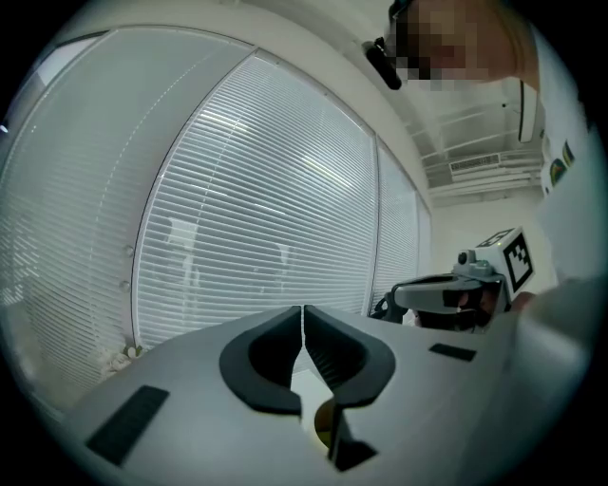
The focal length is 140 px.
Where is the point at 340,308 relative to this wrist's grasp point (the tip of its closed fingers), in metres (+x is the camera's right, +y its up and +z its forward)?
(0.188, -0.308, 0.590)

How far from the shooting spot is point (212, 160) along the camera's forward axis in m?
0.384

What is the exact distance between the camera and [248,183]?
45.5cm

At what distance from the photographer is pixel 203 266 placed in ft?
1.220

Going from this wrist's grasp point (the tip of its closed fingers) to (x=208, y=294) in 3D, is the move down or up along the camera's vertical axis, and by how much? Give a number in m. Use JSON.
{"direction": "down", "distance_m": 0.111}

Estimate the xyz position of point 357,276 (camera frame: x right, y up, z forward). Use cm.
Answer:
(31.1, -20.6, 77.7)

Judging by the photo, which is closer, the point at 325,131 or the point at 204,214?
the point at 204,214

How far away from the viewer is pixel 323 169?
0.652 meters

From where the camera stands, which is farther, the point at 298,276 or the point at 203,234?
the point at 298,276

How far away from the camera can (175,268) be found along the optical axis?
0.324m

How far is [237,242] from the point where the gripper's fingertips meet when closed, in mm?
393

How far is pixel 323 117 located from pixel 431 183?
128.99 inches

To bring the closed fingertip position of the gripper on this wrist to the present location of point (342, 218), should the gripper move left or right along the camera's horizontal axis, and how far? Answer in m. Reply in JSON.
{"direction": "right", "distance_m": 0.191}

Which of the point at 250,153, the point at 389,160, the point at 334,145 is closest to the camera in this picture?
the point at 250,153

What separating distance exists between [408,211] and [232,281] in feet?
5.543

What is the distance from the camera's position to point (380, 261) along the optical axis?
0.908m

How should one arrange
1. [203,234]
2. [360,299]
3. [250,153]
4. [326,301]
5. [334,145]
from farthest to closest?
1. [360,299]
2. [334,145]
3. [326,301]
4. [250,153]
5. [203,234]

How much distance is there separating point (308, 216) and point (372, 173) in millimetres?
707

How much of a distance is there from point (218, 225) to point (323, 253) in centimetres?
43.3

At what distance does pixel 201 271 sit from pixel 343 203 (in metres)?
0.683

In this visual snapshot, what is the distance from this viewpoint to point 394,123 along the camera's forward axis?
4.788 ft

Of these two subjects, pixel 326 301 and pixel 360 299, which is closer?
pixel 326 301

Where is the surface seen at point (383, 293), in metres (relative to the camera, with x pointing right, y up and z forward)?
(0.587, -0.390, 0.936)

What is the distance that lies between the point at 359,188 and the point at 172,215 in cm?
90.4

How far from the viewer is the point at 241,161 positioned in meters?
0.440

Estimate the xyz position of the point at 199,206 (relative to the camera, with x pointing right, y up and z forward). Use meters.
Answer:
(-0.310, 0.103, 0.369)

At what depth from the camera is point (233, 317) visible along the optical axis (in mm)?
410
